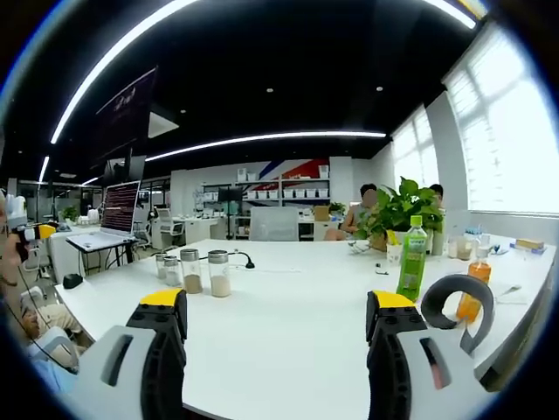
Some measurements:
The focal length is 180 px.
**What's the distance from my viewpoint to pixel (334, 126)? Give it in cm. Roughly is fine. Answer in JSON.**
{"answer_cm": 366}

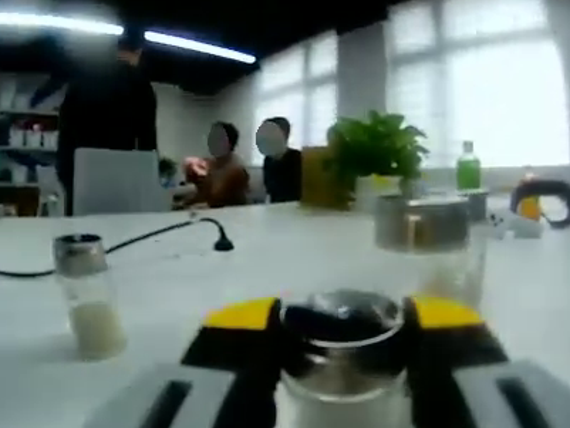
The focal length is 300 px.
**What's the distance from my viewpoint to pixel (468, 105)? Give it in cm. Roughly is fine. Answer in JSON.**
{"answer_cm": 203}

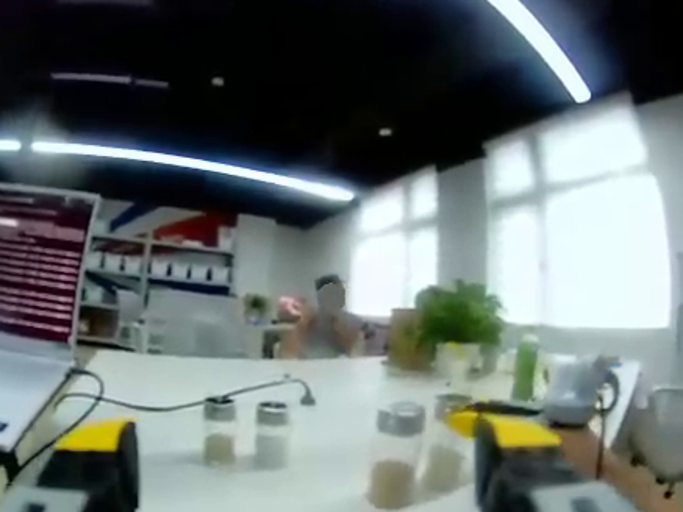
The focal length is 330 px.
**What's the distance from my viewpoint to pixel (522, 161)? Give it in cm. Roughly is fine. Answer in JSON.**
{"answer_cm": 260}

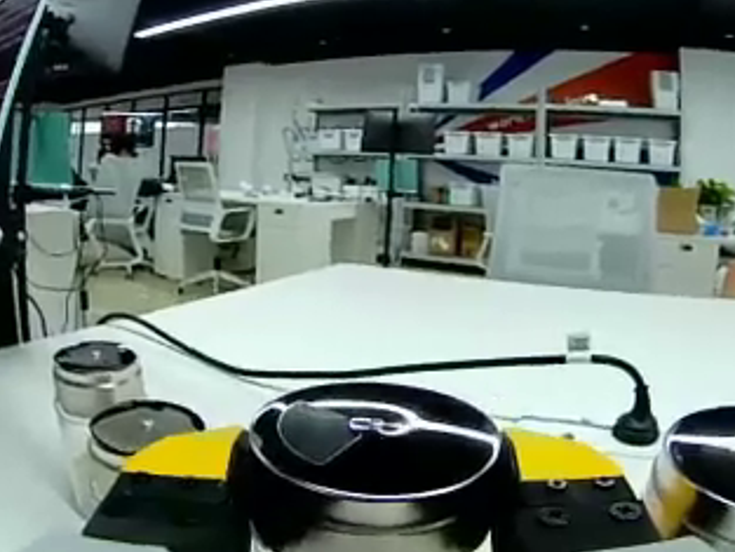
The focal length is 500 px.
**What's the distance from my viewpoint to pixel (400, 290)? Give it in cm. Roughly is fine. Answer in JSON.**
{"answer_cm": 84}

